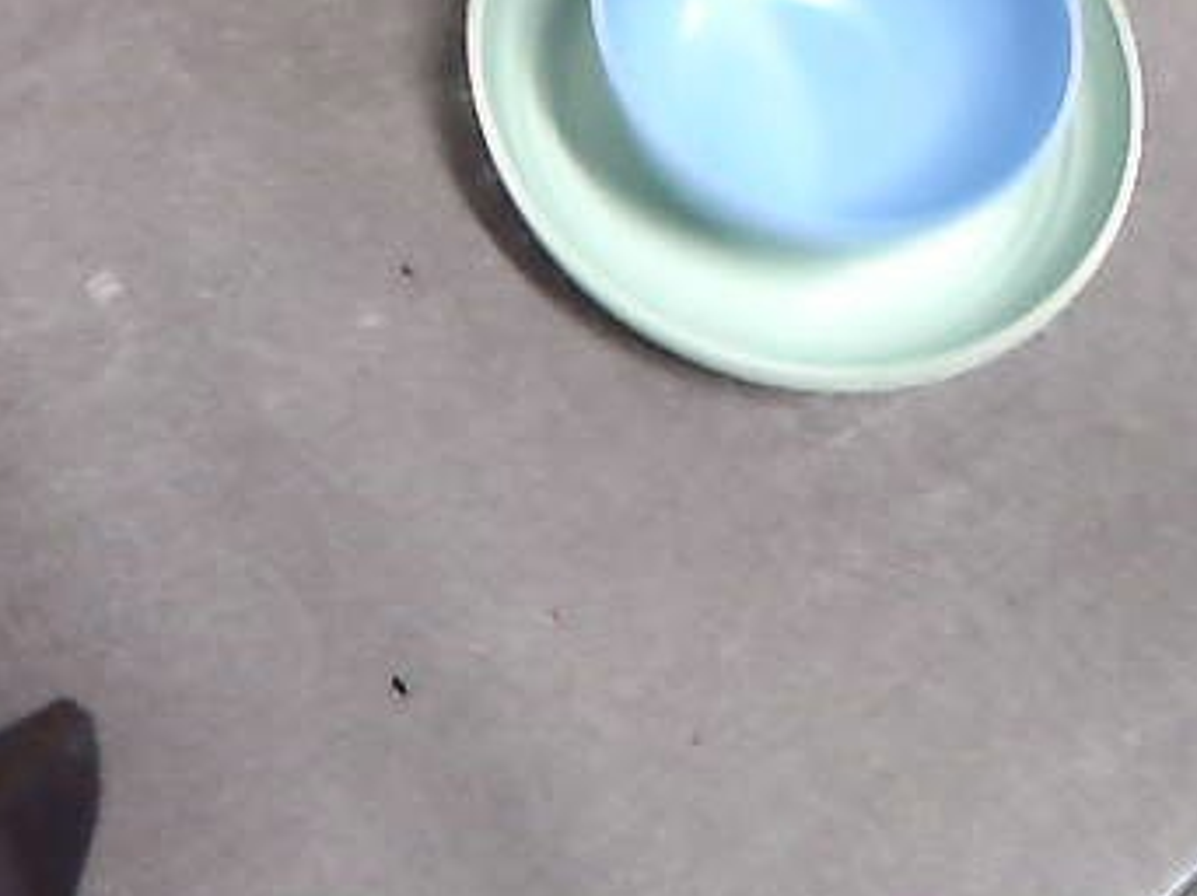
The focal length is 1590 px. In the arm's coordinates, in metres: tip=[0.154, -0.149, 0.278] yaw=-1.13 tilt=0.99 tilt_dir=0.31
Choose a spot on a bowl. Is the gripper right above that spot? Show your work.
Bowl: at (831, 15)
Spot straight below the gripper: below the image
Error right in the image ≈ 0.090 m
Error up in the image ≈ 0.342 m
Image right, in the arm's axes = (cos(yaw), sin(yaw)) = (cos(-1.13), sin(-1.13)) = (0.427, -0.904)
Image up, in the arm's axes = (-sin(yaw), cos(yaw)) = (0.904, 0.427)
Move = error right × image right + error up × image up = 0.090 × (0.427, -0.904) + 0.342 × (0.904, 0.427) = (0.348, 0.065) m
New position = tip + move = (0.154, -0.149) + (0.348, 0.065) = (0.502, -0.084) m
Length of the move = √(0.348² + 0.065²) = 0.354 m
Lined up (within 0.02 m)? 0.354 ≥ 0.02, so no
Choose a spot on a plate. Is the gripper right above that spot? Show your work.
Plate: at (596, 183)
Spot straight below the gripper: below the image
Error right in the image ≈ 0.017 m
Error up in the image ≈ 0.266 m
Image right, in the arm's axes = (cos(yaw), sin(yaw)) = (cos(-1.13), sin(-1.13)) = (0.427, -0.904)
Image up, in the arm's axes = (-sin(yaw), cos(yaw)) = (0.904, 0.427)
Move = error right × image right + error up × image up = 0.017 × (0.427, -0.904) + 0.266 × (0.904, 0.427) = (0.248, 0.098) m
New position = tip + move = (0.154, -0.149) + (0.248, 0.098) = (0.402, -0.051) m
Length of the move = √(0.248² + 0.098²) = 0.267 m
Lined up (within 0.02 m)? 0.267 ≥ 0.02, so no
